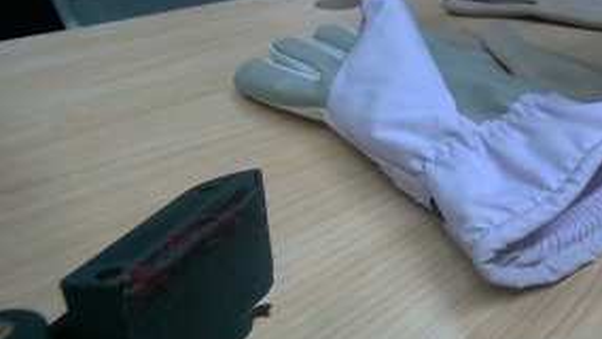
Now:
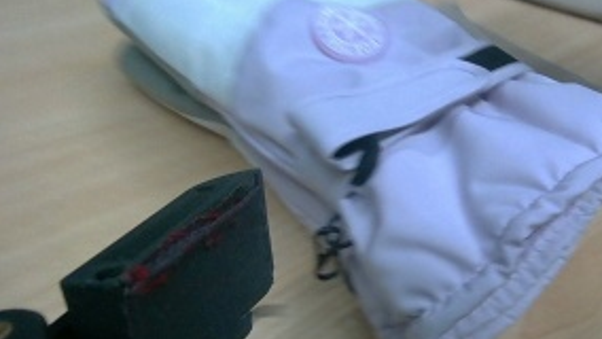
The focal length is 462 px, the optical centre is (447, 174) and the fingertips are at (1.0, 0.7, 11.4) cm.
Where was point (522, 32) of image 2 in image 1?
[574, 50]
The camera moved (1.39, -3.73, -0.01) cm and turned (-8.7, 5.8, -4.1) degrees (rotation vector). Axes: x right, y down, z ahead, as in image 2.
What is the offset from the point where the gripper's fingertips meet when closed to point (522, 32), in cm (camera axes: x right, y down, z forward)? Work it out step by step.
In image 1: (574, 50)
Lens distortion: small
Without the rotation = (574, 50) rotated by (8.7, -5.8, 4.1) degrees = (541, -17)
Parallax in y = -17 - 32 = -49 px
Pixels from centre = -17 - 174 = -191 px
Depth = (focal length * move down - pixels from centre * move ahead) / parallax = (462 * (-3.73) - (-191) * (-0.01)) / (-49) = (-1723.26 - 1.91) / (-49) = -1725.17 / (-49) = 35.2 cm
Right of the camera = (x - centre x) * depth / focal length = (522 - 447) * 35.2 / 462 = 5.7 cm
Down from the camera = (y - centre y) * depth / focal length = (32 - 174) * 35.2 / 462 = -10.8 cm
Offset = (right, down, depth) - fingertips = (5.7, -10.8, 35.2) - (1.0, 0.7, 11.4) = (4.7, -11.5, 23.8) cm
Is that point where the fingertips would close? no
